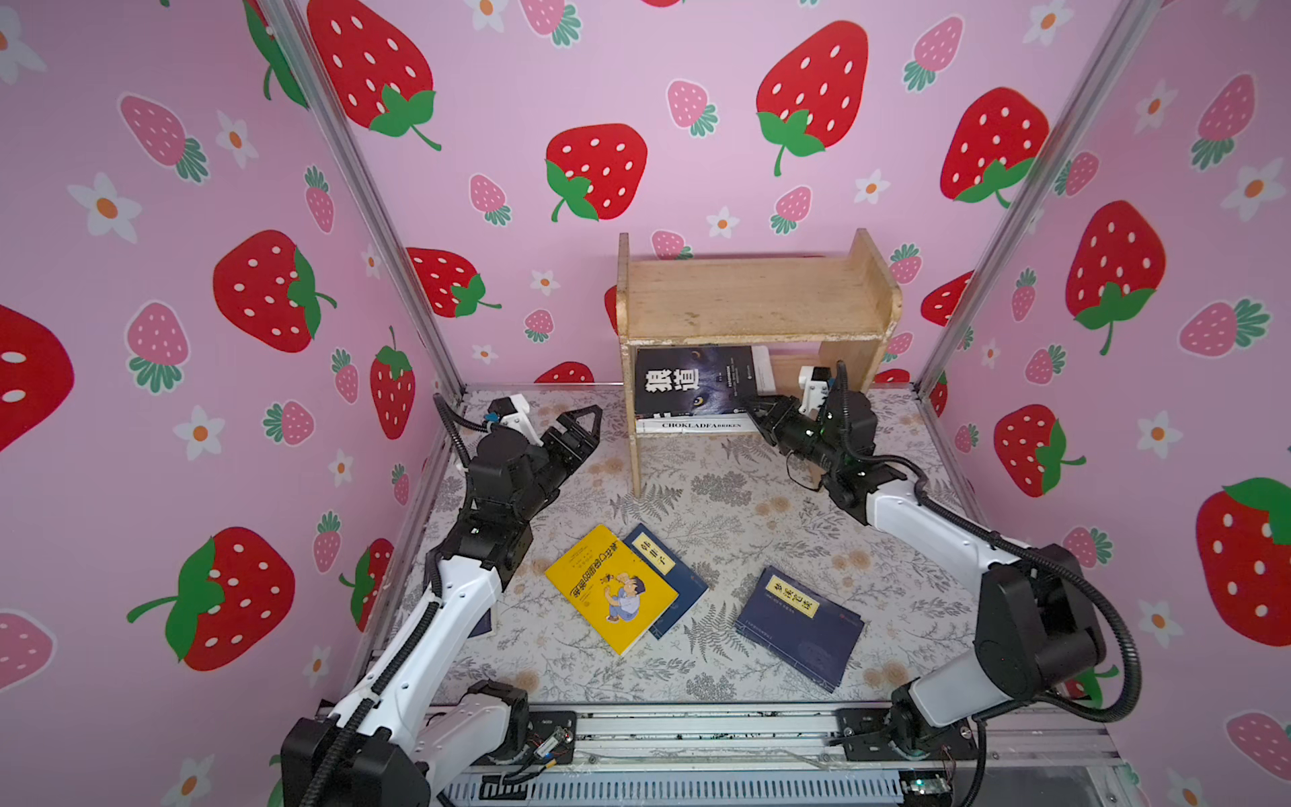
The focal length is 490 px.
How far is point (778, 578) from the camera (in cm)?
89.4
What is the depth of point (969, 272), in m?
1.04
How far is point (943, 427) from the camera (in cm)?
121.2
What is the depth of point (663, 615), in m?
0.87
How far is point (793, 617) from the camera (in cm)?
85.6
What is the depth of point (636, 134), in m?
0.85
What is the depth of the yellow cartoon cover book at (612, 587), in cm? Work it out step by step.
Opposite edges: (573, 548), (652, 626)
Real size ≈ 20.7 cm
Size in the image = √((652 - 573)² + (626 - 548)²) = 111 px
Depth = focal length × real size / size in the image = 490 × 20.7 / 111 = 91.4 cm
